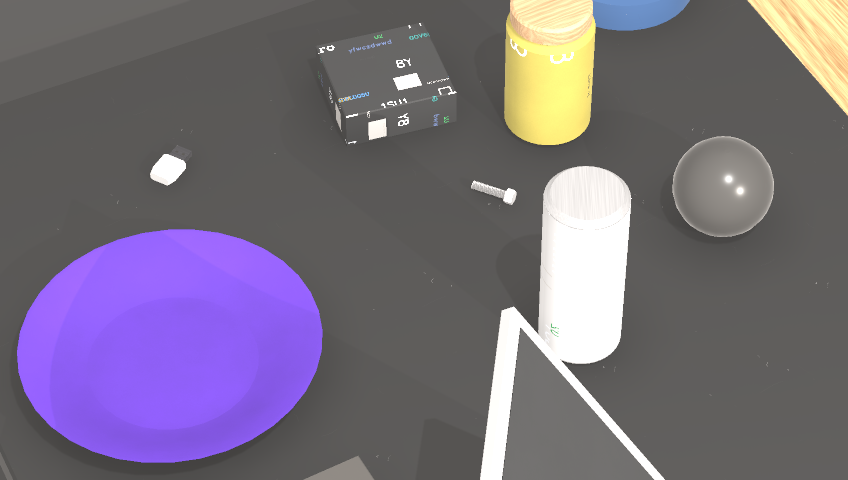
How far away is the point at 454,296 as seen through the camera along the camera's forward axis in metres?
1.58

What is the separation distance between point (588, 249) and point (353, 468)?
19.3cm

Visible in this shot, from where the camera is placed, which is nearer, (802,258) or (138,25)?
(802,258)

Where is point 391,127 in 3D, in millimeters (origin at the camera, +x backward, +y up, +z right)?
(-1675, 78, -23)

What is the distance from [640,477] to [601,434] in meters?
0.04

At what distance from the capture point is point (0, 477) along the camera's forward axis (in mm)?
2132

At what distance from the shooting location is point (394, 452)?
1496 millimetres

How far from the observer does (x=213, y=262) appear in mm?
1584

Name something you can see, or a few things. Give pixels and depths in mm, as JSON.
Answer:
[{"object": "bolt", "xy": [497, 192], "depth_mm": 1636}, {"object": "plate", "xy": [169, 346], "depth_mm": 1550}]

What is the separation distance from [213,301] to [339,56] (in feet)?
0.73

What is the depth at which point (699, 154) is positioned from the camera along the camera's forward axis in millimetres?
1581

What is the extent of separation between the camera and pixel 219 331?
1558 millimetres

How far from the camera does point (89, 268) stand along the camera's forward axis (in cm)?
157.4

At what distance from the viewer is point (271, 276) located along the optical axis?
156.9 centimetres

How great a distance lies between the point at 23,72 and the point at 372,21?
27.2 cm

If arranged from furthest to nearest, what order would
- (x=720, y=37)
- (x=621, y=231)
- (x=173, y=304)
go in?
(x=720, y=37) → (x=173, y=304) → (x=621, y=231)

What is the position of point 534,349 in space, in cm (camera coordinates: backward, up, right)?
(-132.0, -6.0, 6.0)
